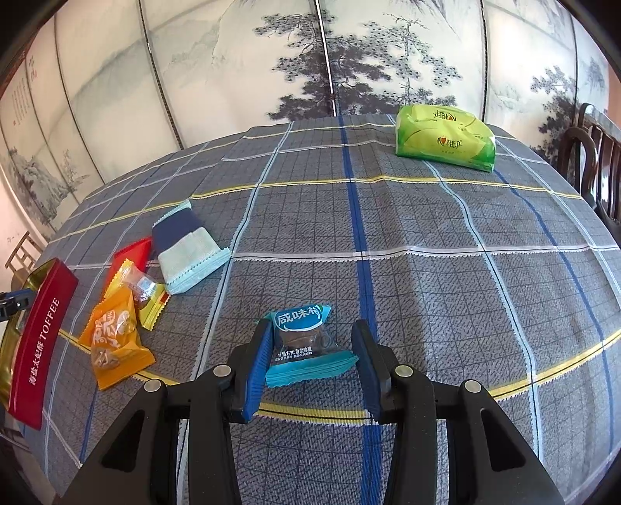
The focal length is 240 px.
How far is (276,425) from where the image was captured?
10.2 cm

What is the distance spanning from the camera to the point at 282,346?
0.348ft

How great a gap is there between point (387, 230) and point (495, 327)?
111 millimetres

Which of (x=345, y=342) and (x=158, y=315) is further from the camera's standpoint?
(x=158, y=315)

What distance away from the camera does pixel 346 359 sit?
0.101 meters

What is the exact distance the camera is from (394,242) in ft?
0.567

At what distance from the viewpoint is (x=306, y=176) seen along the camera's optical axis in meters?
0.263

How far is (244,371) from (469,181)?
284 millimetres

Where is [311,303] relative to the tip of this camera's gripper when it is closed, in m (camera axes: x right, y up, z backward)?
(-0.001, 0.011, -0.021)

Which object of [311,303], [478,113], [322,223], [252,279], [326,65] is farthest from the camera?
[478,113]

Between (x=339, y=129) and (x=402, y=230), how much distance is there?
287 millimetres

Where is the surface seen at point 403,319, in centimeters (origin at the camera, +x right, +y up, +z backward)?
(5.4, -3.3, -13.2)

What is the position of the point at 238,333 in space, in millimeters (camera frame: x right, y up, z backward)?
(-46, -45, -143)

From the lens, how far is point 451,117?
0.228 metres

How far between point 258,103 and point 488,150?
571 mm

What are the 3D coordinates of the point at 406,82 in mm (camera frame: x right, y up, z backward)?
(256, 484, -466)

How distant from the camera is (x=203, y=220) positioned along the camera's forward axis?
9.28 inches

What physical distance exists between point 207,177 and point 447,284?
1.077 feet

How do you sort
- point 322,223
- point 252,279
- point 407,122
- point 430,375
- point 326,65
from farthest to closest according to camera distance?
1. point 326,65
2. point 407,122
3. point 322,223
4. point 252,279
5. point 430,375

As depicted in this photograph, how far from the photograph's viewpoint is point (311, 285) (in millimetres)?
160

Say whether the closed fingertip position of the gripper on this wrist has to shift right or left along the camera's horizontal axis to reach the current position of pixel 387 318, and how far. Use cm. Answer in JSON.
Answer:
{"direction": "right", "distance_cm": 4.4}

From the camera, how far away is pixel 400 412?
0.063 m

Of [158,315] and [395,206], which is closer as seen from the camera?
[158,315]

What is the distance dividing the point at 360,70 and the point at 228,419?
26.91 inches

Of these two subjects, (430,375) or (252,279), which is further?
(252,279)

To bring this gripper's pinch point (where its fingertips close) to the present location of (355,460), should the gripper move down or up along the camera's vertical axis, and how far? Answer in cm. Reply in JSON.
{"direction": "down", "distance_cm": 5.8}

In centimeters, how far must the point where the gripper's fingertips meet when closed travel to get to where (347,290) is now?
3.8
